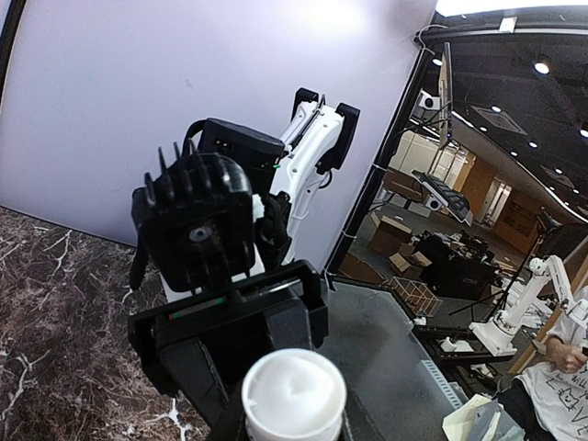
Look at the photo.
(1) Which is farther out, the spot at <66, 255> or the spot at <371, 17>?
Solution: the spot at <371, 17>
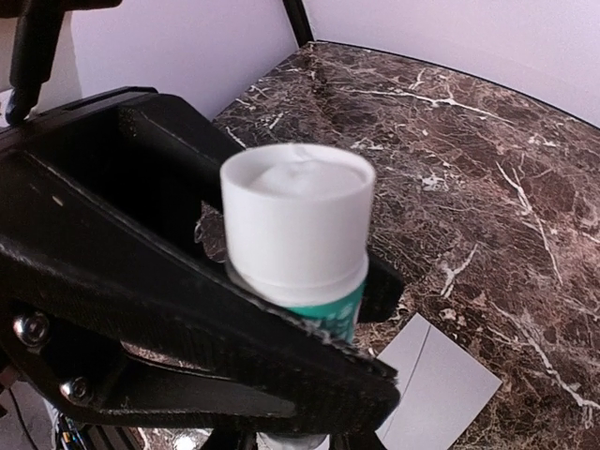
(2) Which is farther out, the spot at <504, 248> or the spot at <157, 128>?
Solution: the spot at <504, 248>
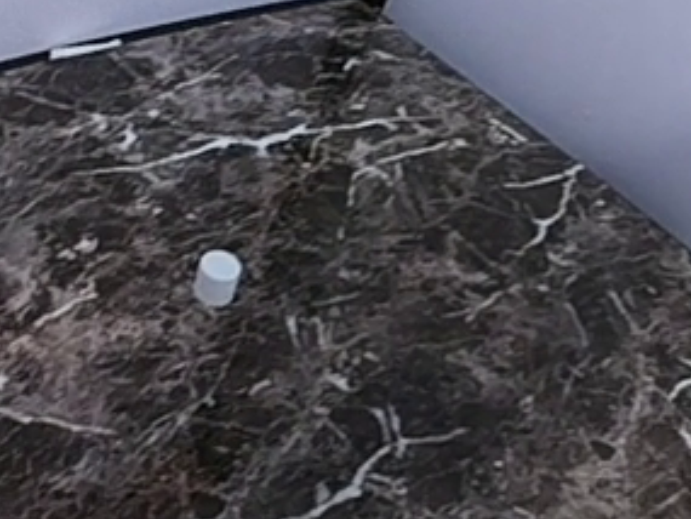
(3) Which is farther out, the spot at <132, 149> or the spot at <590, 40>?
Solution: the spot at <590, 40>
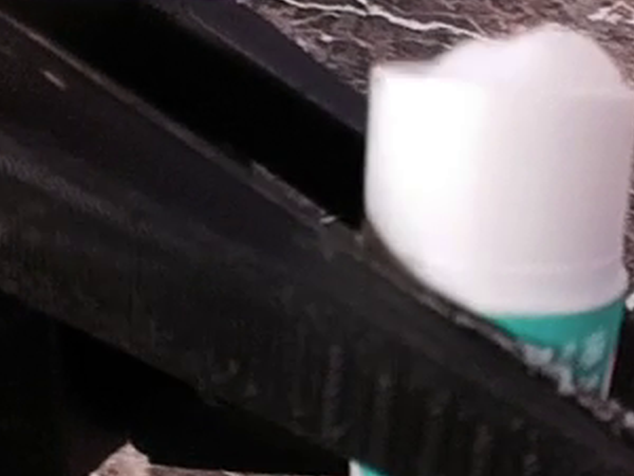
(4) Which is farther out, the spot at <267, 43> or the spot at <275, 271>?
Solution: the spot at <267, 43>
